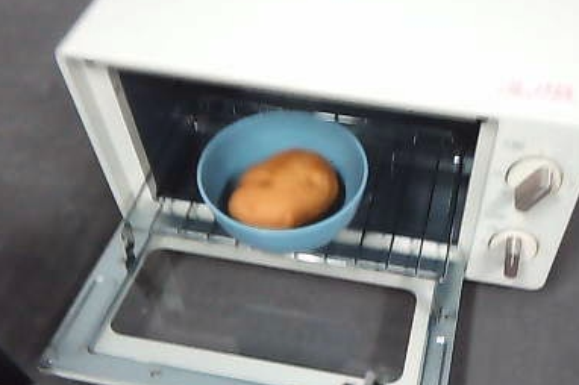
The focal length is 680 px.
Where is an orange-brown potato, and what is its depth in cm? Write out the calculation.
Position in the image: (284, 191)
Edge pixels: (226, 205), (339, 176)
Size in the image = sqrt((339 - 226)^2 + (205 - 176)^2) = 117 px
Real size ≈ 8.4 cm
Depth = focal length * real size / size in the image = 680 * 8.4 / 117 = 48.8 cm
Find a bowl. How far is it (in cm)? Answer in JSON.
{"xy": [284, 134], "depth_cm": 51.6}
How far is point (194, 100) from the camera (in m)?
0.550
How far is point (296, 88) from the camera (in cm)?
44.1
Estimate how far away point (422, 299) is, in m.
0.571
